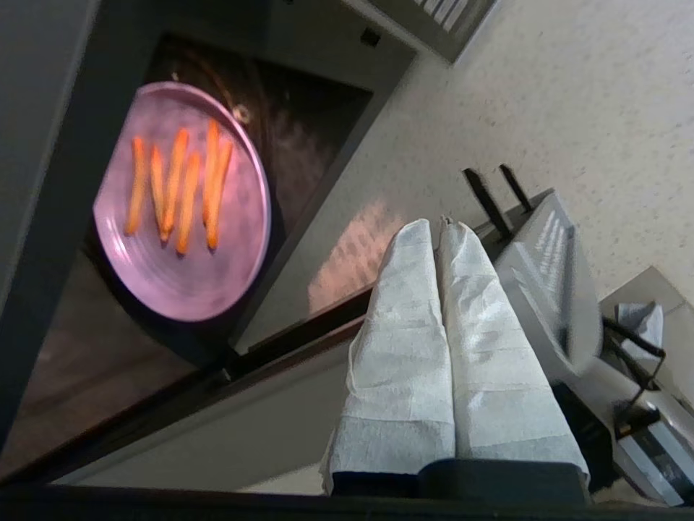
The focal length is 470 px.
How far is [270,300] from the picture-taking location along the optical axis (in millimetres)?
518

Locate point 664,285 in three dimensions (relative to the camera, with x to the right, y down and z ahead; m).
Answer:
(0.241, 0.019, 0.331)

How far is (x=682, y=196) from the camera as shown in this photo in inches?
12.24

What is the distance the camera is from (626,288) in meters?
0.344

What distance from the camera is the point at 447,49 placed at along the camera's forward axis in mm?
359

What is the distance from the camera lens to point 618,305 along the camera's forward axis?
1.151 feet

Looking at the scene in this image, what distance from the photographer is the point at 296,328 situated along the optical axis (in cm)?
49.4

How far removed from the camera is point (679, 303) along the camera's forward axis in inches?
12.98

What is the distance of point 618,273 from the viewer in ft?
1.131

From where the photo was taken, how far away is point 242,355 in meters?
0.525
